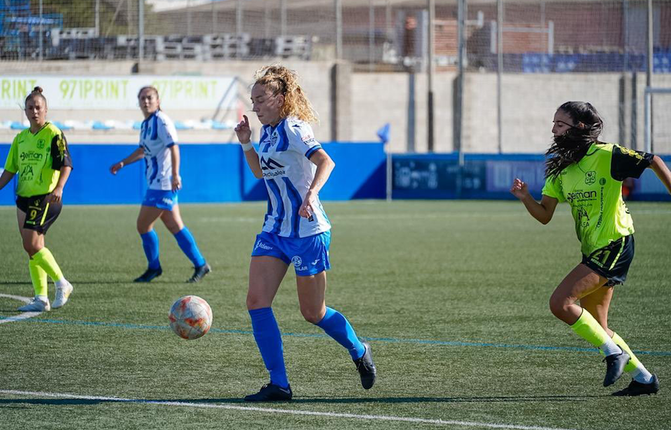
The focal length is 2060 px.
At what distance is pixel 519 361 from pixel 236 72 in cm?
5613

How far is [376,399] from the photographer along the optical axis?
12070 millimetres

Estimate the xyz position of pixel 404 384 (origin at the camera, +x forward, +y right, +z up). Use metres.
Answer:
(12.91, 0.43, -1.06)

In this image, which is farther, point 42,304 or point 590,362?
point 42,304

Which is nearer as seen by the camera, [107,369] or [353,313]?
[107,369]

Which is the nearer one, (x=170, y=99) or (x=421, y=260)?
(x=421, y=260)

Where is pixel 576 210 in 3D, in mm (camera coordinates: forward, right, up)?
(12492, 1461, 24)

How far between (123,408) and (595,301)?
3.11m

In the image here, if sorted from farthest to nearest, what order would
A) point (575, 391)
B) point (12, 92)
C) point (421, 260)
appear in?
point (12, 92) > point (421, 260) > point (575, 391)

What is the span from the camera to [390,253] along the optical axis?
2962cm

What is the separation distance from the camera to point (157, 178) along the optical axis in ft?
76.4

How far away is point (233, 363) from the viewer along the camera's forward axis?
14203 millimetres

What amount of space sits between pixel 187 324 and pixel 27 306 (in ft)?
18.7

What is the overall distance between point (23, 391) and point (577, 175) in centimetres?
355

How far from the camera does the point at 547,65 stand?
7662 centimetres

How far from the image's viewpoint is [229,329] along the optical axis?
17.1 meters

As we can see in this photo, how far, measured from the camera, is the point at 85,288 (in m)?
22.1

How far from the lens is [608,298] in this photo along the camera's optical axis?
12758mm

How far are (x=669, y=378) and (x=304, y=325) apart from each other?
499 centimetres

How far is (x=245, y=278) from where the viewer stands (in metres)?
24.1

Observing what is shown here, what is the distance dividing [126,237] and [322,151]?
74.3ft

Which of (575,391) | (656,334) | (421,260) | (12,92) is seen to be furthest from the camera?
(12,92)

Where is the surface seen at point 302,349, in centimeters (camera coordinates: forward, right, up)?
(1530, -24, -100)
